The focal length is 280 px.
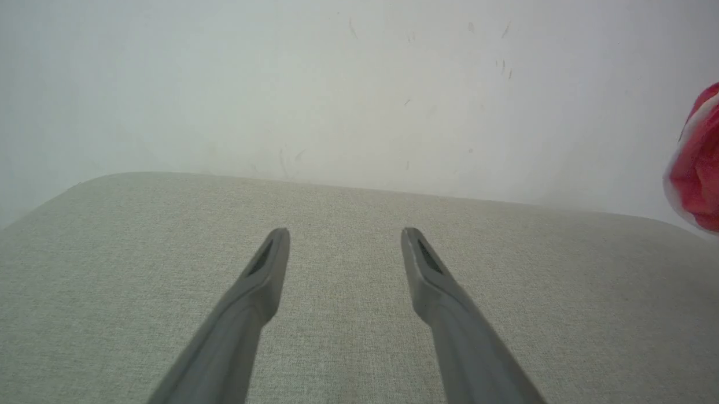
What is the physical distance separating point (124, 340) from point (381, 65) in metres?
0.525

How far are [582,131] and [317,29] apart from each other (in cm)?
57.5

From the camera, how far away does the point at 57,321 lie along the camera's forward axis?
193mm

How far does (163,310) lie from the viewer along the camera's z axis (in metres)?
0.211

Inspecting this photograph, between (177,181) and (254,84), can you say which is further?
(254,84)

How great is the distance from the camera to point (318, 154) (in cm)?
60.0

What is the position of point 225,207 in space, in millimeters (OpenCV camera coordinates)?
(-170, 7, 355)

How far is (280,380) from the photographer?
178 mm

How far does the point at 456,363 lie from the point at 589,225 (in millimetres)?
521

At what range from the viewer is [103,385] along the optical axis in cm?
16.2

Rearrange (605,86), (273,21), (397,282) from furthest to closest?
(605,86)
(273,21)
(397,282)

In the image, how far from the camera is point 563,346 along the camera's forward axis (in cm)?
22.3

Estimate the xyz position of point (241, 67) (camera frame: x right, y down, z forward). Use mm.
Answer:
(-214, -244, 514)

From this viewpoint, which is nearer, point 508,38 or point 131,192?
point 131,192

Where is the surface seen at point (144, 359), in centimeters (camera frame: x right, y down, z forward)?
(-14.6, 10.7, 17.8)

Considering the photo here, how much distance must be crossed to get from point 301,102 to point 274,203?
0.845ft

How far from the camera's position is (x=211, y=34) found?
0.487m

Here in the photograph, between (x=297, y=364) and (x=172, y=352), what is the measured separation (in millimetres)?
88

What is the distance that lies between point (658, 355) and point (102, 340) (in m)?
0.451

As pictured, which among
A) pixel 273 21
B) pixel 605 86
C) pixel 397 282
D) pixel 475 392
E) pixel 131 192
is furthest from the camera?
pixel 605 86

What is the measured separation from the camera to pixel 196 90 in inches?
20.83

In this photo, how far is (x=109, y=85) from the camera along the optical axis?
51.5 cm

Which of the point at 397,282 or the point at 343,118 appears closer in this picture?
the point at 397,282
